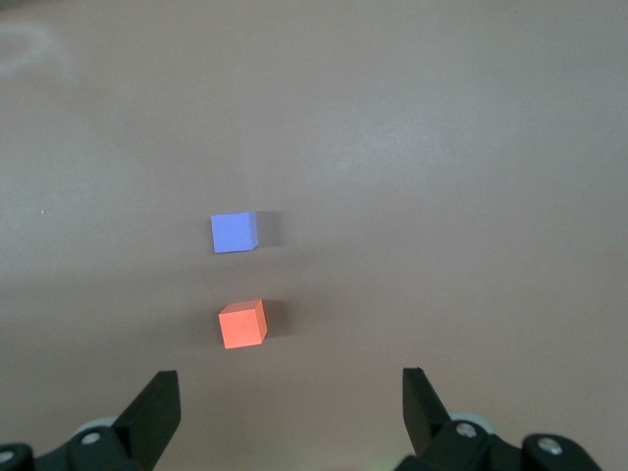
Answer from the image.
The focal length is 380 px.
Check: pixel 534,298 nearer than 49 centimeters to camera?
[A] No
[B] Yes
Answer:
A
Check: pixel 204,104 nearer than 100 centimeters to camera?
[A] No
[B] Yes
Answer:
B
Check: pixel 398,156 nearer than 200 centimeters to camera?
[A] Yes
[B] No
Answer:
A
